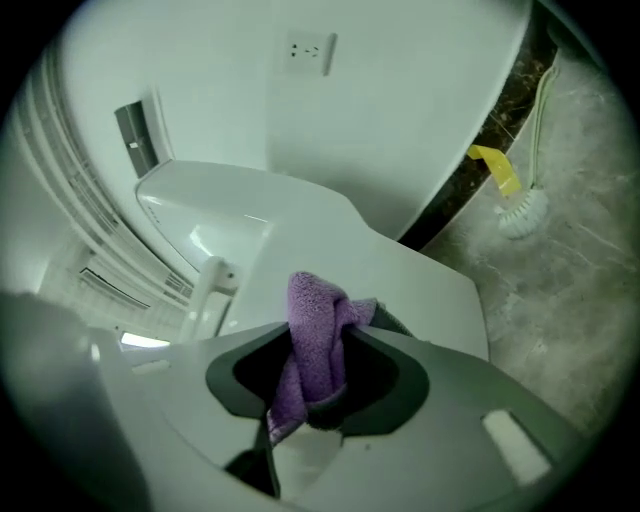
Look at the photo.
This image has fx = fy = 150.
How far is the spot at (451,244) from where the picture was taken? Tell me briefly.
Close to 332 mm.
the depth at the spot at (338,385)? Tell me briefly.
Approximately 75 mm.
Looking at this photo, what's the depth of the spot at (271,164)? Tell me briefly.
The spot at (271,164) sits about 364 mm away.
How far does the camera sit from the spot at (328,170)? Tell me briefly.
It's 349 mm away.
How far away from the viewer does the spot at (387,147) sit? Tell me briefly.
Somewhere near 272 mm.
